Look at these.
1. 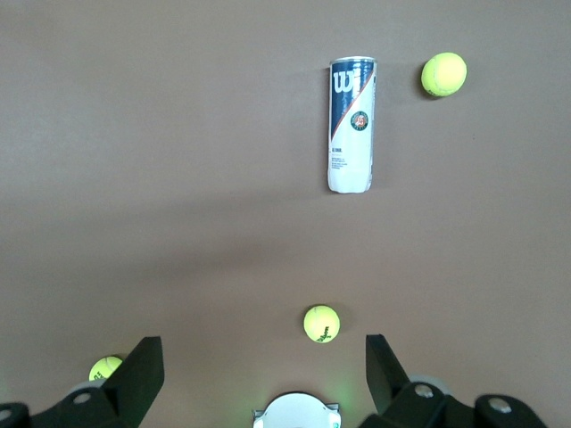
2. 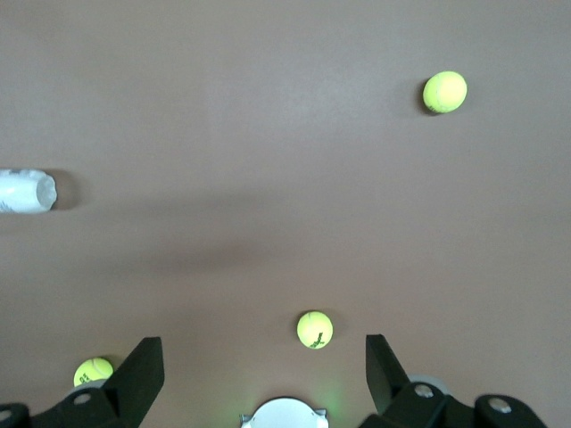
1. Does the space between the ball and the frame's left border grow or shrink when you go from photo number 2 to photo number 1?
grow
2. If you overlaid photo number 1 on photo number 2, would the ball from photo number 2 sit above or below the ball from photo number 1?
below
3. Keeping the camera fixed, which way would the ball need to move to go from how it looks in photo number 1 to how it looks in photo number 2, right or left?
left
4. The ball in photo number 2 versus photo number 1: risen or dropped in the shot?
dropped
